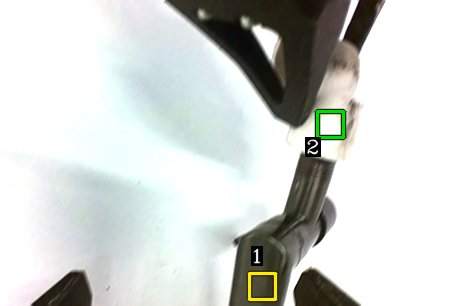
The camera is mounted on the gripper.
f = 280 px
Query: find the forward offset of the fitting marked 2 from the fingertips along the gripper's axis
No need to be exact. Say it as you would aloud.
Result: four centimetres
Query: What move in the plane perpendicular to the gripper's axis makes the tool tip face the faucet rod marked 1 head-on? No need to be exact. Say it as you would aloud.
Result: right by three centimetres, down by one centimetre
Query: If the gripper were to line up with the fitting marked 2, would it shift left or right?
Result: right
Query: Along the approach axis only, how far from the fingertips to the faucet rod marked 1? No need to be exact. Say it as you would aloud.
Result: one centimetre
